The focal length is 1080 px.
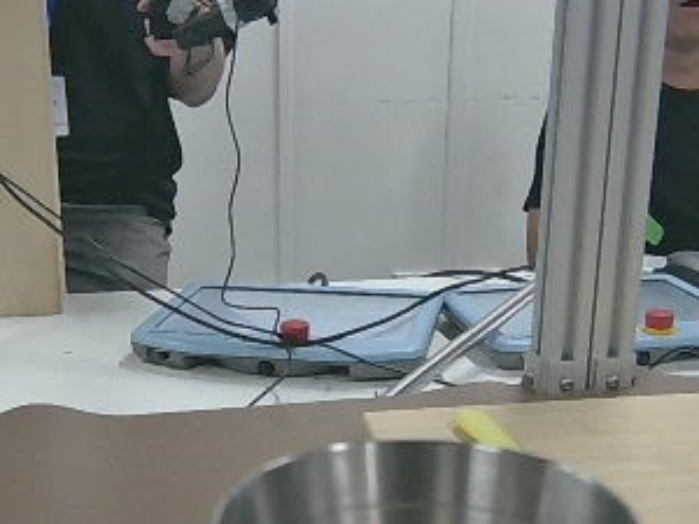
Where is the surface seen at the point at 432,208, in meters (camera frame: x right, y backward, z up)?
(0.206, -2.719, 0.133)

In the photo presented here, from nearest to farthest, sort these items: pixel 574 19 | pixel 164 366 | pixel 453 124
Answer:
pixel 574 19 → pixel 164 366 → pixel 453 124

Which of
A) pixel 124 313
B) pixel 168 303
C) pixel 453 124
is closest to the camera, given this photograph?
pixel 168 303

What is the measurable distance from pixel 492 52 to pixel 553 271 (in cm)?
205.6

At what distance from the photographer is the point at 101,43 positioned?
61.94 inches

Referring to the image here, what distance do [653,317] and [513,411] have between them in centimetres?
49.8

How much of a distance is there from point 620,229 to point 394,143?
1.99 meters

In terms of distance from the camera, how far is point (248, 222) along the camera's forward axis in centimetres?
262.1

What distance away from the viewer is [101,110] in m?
1.58

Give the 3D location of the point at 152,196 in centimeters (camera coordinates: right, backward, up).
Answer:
(-29.6, -163.7, 9.8)

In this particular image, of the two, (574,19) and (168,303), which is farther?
(168,303)

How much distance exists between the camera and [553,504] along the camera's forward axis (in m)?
0.14

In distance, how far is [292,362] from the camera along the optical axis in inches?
40.56

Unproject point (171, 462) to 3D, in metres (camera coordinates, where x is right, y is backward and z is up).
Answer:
(-0.101, -0.605, -0.113)

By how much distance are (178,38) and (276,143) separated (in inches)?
49.38

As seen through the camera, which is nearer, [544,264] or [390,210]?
[544,264]

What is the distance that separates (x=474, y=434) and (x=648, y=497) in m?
0.10

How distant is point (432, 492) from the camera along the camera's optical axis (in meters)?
0.15

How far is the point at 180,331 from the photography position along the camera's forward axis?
109.1 centimetres

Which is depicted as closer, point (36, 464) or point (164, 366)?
point (36, 464)

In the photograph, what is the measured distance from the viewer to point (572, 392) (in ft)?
2.29

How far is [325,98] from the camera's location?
2.59m

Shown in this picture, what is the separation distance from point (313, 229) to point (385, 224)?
18.3 cm
